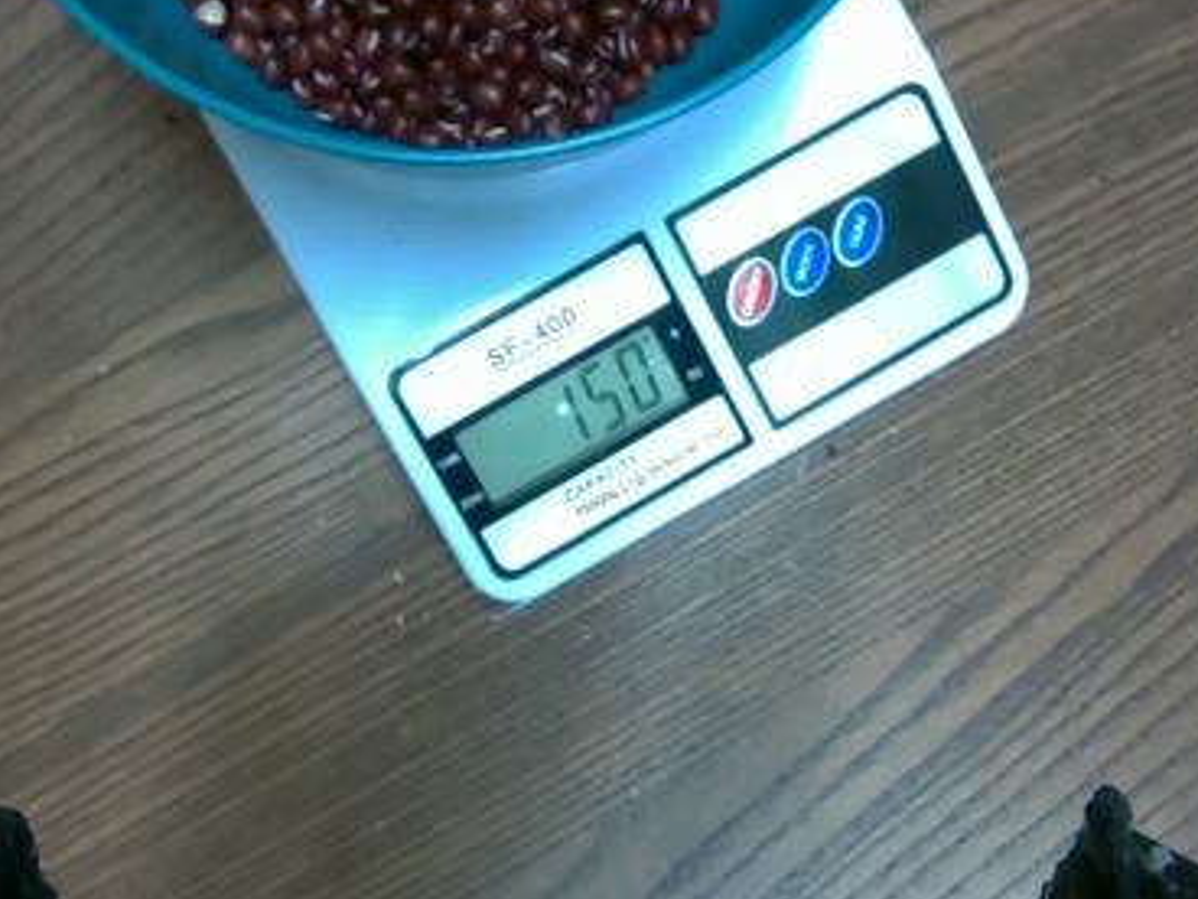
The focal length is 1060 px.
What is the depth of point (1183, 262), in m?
0.268
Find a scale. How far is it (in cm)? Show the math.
Position in the image: (623, 314)
Edges: (348, 372), (923, 46)
Apparent size = √((923 − 348)² + (372 − 46)²) = 661 px
True size ≈ 15.1 cm
Distance = focal length × true size / apparent size = 1060 × 15.1 / 661 = 24.2 cm
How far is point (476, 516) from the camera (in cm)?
24.4
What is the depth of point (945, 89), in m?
0.263
